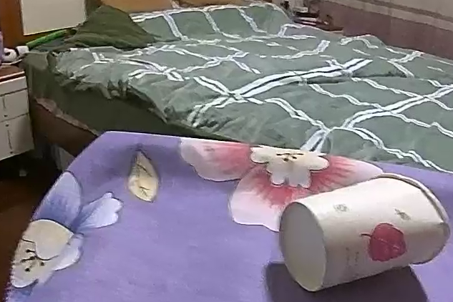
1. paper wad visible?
No
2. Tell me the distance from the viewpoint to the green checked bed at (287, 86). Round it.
47 in
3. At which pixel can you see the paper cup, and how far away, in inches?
(362, 233), 9 in
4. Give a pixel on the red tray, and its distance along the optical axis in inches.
The camera can't see the red tray from here.
